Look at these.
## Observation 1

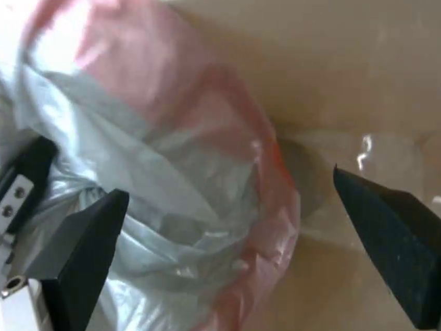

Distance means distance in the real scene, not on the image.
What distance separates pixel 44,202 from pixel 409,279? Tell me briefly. As the crow flies, pixel 44,202 to pixel 409,279 is 210 mm.
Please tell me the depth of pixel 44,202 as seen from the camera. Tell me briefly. Measured from the camera, pixel 44,202 is 178 mm away.
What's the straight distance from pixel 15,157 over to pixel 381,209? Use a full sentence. A straight line from pixel 15,157 to pixel 381,209 would be 204 mm long.
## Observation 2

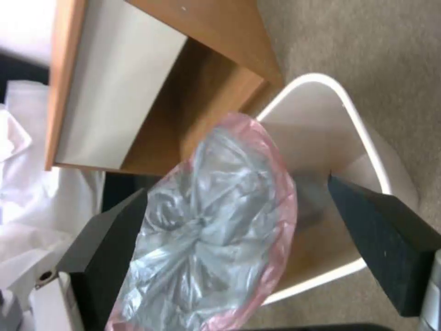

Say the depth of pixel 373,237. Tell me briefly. Judging by eye, pixel 373,237 is 88 mm from the camera.
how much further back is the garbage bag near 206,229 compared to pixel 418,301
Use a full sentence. The depth offset of the garbage bag near 206,229 relative to pixel 418,301 is 187 mm.
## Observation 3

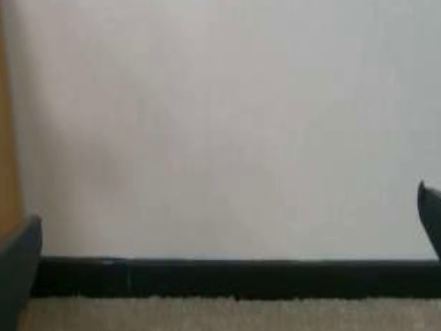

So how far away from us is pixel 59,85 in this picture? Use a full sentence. From where the picture was taken, pixel 59,85 is about 632 mm away.
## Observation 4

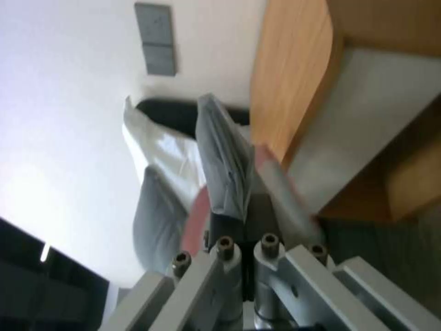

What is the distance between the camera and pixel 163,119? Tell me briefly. Pixel 163,119 sits 775 mm from the camera.
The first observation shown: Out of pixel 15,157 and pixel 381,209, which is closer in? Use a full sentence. Comparing how far pixel 15,157 and pixel 381,209 are from the camera, the nearer is pixel 381,209.
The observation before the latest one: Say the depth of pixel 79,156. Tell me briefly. The camera's distance to pixel 79,156 comes out to 664 mm.
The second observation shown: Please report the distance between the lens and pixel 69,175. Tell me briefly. Pixel 69,175 has a depth from the camera of 586 mm.
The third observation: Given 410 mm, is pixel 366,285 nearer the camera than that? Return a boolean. false
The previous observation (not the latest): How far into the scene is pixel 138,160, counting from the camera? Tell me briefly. The distance from the camera to pixel 138,160 is 670 mm.
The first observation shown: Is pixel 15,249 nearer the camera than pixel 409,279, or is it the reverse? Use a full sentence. Checking pixel 15,249 against pixel 409,279, the one with less depth is pixel 409,279.
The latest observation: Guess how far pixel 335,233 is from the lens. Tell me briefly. Pixel 335,233 has a depth from the camera of 641 mm.
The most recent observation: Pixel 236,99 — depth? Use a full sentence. Seen from the camera, pixel 236,99 lies at a depth of 772 mm.
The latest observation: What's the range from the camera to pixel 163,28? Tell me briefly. The camera is separated from pixel 163,28 by 594 mm.
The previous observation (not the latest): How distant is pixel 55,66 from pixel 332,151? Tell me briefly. The distance of pixel 332,151 from pixel 55,66 is about 399 mm.
